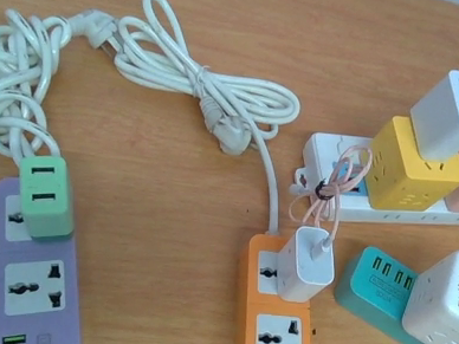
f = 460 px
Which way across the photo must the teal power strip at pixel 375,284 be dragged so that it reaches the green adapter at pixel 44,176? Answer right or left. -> left
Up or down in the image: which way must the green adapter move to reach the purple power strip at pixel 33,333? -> down
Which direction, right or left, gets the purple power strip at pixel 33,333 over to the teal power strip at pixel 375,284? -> right
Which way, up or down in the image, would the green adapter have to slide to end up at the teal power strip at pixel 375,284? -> down
